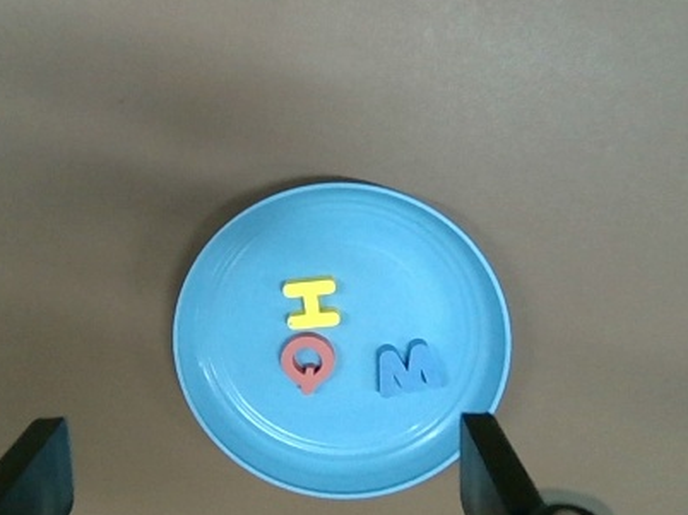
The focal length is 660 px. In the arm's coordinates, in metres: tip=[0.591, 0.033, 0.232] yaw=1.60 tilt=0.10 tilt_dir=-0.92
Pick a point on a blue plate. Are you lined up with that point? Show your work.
Blue plate: pixel (353, 420)
Where the gripper would land: (318, 217)
Gap right in the image ≈ 0.019 m
Gap up in the image ≈ -0.131 m
Image right, in the arm's axes = (cos(yaw), sin(yaw)) = (cos(1.60), sin(1.60)) = (-0.029, 1.000)
Image up, in the arm's axes = (-sin(yaw), cos(yaw)) = (-1.000, -0.029)
Move = gap right × image right + gap up × image up = 0.019 × (-0.029, 1.000) + (-0.131) × (-1.000, -0.029) = (0.130, 0.023) m
Goal = tip + move = (0.591, 0.033) + (0.130, 0.023) = (0.721, 0.056) m
Distance to move = √(0.130² + 0.023²) = 0.132 m
Lined up (within 0.02 m)? 0.132 ≥ 0.02, so no
